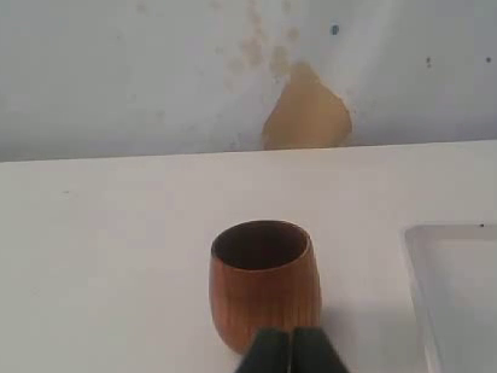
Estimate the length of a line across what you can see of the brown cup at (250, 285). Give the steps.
True span ≈ 7.1 cm
Edge pixels: (210, 292), (318, 276)
Apparent span = √((318 - 210)² + (292 - 276)²) = 109 px
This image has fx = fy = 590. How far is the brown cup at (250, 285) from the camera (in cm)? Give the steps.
Depth = focal length × true span / apparent span = 590 × 7.1 / 109 = 38.4 cm
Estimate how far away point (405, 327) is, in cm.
43.2
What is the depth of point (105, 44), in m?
0.73
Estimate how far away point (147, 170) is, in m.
0.72
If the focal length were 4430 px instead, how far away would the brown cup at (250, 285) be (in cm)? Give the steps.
Depth = focal length × true span / apparent span = 4430 × 7.1 / 109 = 288.6 cm
